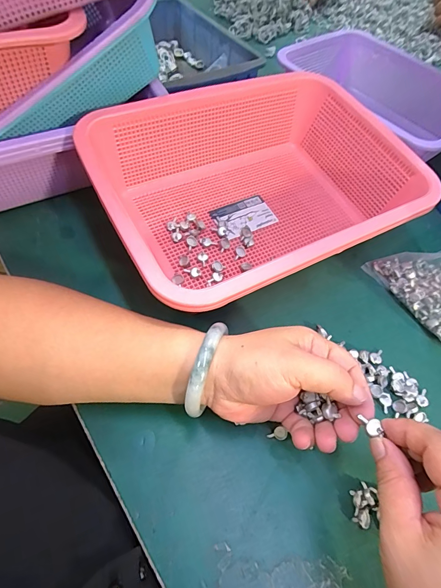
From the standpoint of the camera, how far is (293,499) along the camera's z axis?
249mm

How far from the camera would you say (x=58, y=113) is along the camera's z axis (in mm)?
327

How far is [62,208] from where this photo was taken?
0.39 m

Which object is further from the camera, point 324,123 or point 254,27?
point 254,27

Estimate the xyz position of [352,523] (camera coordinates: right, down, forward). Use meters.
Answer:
(0.095, 0.166, 0.242)

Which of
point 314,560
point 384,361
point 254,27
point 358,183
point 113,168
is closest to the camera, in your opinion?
point 314,560

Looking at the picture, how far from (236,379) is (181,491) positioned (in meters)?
0.10

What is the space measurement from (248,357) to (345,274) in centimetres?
20.4

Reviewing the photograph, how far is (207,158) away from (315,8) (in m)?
0.60

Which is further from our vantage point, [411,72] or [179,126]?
[411,72]

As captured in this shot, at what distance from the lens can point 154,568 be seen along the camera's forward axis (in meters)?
0.22

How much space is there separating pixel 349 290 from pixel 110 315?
243mm

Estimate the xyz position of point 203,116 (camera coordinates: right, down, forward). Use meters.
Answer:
(-0.018, -0.189, 0.369)

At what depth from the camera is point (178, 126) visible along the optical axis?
14.32 inches

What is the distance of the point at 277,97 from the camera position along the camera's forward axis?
15.75 inches

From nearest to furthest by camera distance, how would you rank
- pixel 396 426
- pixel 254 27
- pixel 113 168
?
pixel 396 426 → pixel 113 168 → pixel 254 27

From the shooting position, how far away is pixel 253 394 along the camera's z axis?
21.1 cm

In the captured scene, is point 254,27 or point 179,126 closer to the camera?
point 179,126

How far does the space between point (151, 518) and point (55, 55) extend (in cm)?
36.3

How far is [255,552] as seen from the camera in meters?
0.23

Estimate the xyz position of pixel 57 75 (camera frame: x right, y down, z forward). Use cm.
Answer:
(-13.7, -18.4, 29.4)

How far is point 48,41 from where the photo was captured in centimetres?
26.7

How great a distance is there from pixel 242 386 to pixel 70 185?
30.8 cm
